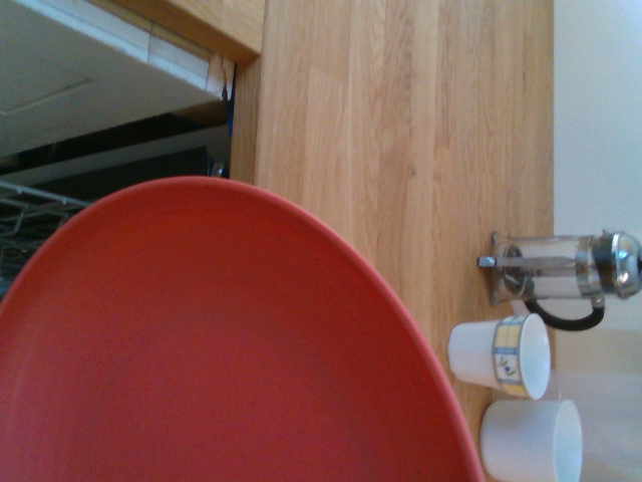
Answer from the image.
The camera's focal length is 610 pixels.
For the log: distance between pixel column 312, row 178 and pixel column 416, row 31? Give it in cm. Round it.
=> approximately 22 centimeters
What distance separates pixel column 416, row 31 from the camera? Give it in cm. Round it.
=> approximately 57 centimeters
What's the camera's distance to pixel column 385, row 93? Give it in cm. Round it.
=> approximately 52 centimeters
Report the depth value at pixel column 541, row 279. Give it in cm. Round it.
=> approximately 65 centimeters
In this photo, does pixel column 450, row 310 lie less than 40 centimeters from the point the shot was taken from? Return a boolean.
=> false
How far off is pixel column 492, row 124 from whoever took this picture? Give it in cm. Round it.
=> approximately 72 centimeters
